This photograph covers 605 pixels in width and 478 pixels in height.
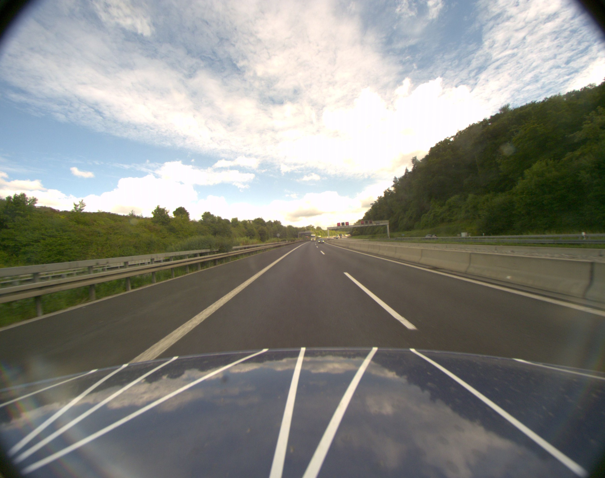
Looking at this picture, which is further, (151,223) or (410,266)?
(151,223)

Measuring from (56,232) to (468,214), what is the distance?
89.7 metres

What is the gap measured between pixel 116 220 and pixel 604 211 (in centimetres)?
9103

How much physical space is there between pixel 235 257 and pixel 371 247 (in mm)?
13300

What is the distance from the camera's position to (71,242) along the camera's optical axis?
3175 cm

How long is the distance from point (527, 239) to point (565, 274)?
23.7 m

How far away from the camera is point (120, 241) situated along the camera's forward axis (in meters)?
39.3

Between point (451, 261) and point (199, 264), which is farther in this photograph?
point (199, 264)

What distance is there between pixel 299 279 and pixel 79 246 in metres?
42.5

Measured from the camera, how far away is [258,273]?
10805mm

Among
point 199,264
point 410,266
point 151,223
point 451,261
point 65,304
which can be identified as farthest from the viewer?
point 151,223

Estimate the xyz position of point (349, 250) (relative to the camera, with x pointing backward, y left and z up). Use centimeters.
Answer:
(-2751, -591, -114)

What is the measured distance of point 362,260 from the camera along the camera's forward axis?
15571 mm

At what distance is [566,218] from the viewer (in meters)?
32.1

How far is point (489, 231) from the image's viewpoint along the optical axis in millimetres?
45334

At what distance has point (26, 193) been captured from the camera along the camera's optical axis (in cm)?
3485

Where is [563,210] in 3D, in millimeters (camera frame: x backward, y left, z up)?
(-32559, -39765, 4701)

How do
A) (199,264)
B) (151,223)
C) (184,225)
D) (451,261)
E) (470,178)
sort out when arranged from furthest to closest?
(470,178) > (184,225) > (151,223) > (199,264) > (451,261)

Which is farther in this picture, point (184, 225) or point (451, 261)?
point (184, 225)

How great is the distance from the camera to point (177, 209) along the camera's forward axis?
6459 cm

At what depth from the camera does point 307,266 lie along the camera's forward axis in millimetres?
12886

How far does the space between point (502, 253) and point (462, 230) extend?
5671 cm

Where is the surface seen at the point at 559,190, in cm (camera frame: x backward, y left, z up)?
(-3191, -3847, 757)
